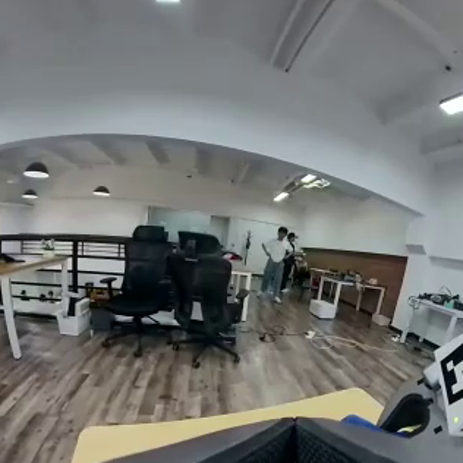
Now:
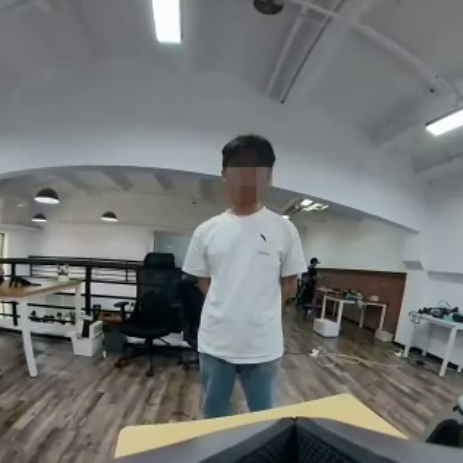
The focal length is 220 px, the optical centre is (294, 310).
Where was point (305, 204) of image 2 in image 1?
[306, 181]
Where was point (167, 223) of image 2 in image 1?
[161, 198]
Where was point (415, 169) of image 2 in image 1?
[422, 150]
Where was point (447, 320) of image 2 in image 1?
[448, 307]
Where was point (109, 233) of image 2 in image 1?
[101, 209]
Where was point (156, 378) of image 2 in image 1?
[143, 359]
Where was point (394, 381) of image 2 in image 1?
[391, 367]
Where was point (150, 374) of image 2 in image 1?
[137, 354]
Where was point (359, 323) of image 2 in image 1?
[356, 305]
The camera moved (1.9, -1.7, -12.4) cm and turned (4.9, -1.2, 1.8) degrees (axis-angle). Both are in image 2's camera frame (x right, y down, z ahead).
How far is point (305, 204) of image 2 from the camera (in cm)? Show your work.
In image 1: (306, 181)
Lens distortion: too large to triangulate
Estimated depth ≈ 465.6 cm
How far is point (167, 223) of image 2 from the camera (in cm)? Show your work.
In image 1: (161, 198)
Lens distortion: too large to triangulate
Estimated depth ≈ 445.5 cm
